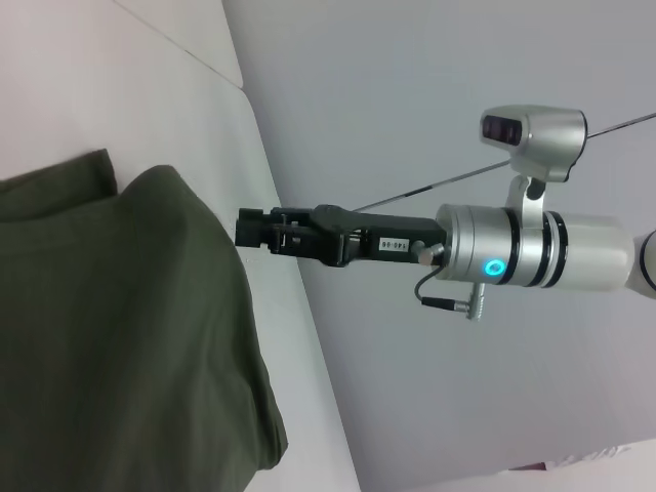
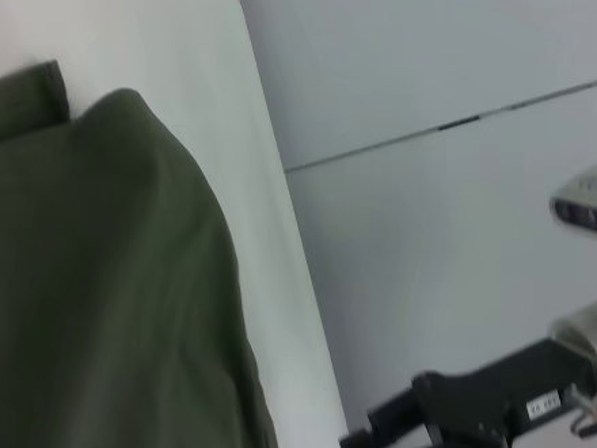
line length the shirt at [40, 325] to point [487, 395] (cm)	27.6
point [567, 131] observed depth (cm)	78.4
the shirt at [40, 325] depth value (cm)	32.4
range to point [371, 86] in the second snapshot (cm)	83.4
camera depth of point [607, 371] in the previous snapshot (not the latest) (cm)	76.4
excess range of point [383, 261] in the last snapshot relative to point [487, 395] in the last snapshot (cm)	35.3
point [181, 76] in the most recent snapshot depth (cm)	63.5
